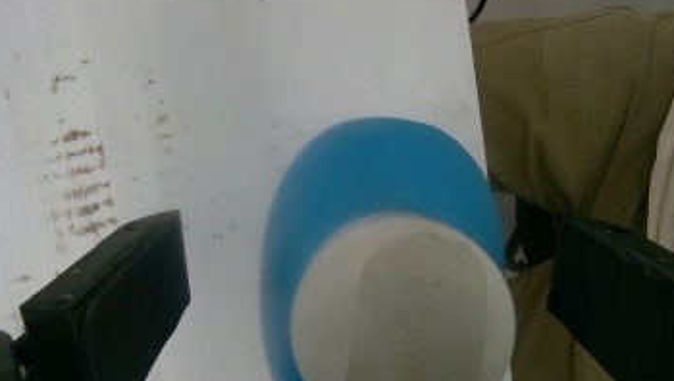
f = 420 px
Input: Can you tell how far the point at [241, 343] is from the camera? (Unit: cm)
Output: 25.2 cm
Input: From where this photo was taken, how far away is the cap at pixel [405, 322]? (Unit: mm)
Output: 52 mm
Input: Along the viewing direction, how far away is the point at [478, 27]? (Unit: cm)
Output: 38.0 cm
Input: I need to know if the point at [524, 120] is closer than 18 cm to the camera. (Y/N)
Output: N
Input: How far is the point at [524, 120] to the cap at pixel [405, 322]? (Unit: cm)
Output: 35.5 cm
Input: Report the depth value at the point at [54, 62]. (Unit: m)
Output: 0.245 m
